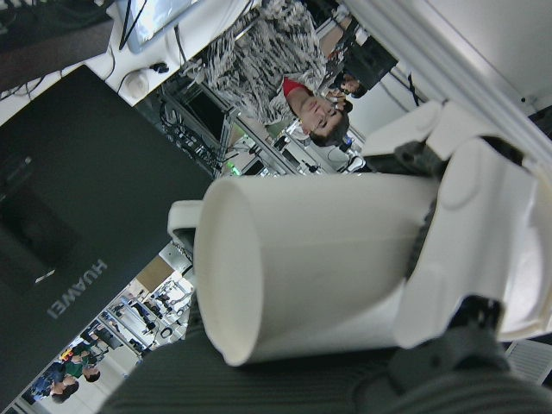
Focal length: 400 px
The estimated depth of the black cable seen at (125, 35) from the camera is 811 mm.
